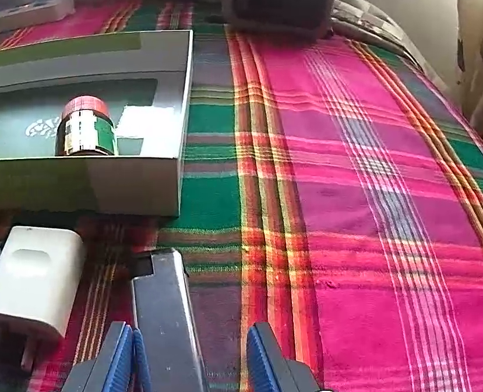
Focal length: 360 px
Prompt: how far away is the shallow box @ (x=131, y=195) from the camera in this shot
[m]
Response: The depth is 0.150 meters.

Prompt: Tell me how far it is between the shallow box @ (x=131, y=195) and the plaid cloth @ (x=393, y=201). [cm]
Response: Roughly 13.8 centimeters.

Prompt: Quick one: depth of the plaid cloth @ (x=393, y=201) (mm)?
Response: Estimated at 188 millimeters.

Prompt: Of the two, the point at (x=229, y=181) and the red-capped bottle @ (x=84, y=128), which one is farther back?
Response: I think the point at (x=229, y=181).

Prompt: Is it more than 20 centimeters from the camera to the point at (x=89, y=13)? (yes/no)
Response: Yes

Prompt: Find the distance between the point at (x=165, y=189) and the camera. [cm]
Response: Depth: 15.0 centimeters.

